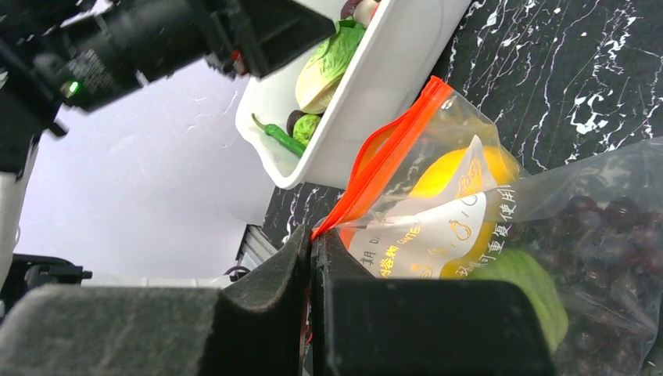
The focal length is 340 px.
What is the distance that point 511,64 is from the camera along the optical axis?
1.318 feet

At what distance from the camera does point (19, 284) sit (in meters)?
0.366

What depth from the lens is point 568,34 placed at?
359 millimetres

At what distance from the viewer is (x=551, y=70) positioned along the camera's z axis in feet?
1.195

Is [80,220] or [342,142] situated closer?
[342,142]

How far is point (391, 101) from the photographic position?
1.544ft

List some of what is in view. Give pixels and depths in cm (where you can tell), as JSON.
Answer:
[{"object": "orange-red zipper strip", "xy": [391, 157], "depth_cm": 15.6}, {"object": "clear zip-top plastic bag", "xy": [547, 195]}]

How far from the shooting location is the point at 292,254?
0.106m

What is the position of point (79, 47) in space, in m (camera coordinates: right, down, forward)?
(-0.170, -0.097, 0.225)

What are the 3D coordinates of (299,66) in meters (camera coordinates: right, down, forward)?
(-0.064, -0.245, 0.663)

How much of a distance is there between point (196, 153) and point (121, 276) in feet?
0.997

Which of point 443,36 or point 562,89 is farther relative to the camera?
point 443,36

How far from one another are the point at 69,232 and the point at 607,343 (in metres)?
0.811

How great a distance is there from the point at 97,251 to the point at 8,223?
0.445 metres

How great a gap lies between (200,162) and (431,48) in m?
0.523

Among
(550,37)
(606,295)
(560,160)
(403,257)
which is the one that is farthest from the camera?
(550,37)

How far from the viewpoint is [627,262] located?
0.270 metres

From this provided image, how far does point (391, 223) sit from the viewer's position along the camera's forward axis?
0.151 meters
